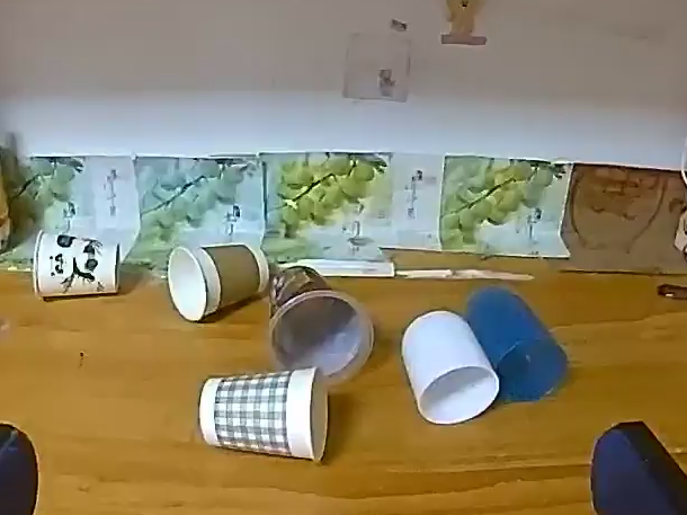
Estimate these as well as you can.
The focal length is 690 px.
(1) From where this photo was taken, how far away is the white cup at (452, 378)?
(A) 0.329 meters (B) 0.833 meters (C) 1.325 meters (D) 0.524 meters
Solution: (D)
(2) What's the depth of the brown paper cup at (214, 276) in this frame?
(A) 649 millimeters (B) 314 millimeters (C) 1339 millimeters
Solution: (A)
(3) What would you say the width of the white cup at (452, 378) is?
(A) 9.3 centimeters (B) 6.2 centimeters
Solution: (B)
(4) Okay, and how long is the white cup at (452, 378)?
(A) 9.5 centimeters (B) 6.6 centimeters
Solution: (A)
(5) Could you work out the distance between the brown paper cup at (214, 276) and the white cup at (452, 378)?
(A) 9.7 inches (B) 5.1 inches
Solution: (A)
